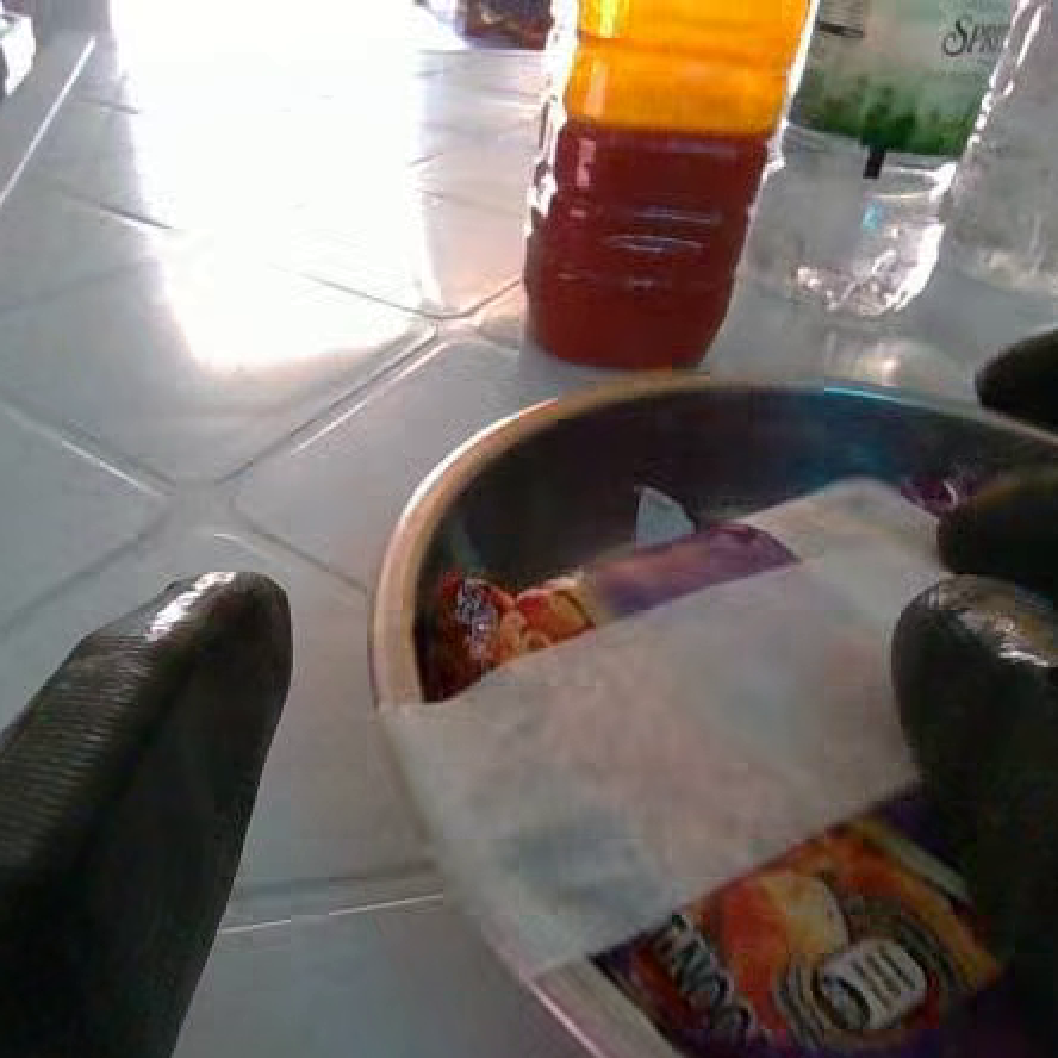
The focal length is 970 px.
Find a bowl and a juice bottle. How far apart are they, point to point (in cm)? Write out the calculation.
Bowl: pixel (537, 494), depth ≈ 16.6 cm
Juice bottle: pixel (666, 101), depth ≈ 24.6 cm
Gap across the image ≈ 11.2 cm
Depth gap = 24.6 − 16.6 = 8.0 cm
Distance = √(gap across the image² + depth gap²) = √(11.2² + 8.0²) = 13.8 cm
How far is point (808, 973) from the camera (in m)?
0.090
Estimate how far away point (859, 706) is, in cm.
11.4
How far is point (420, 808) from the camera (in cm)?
10.6
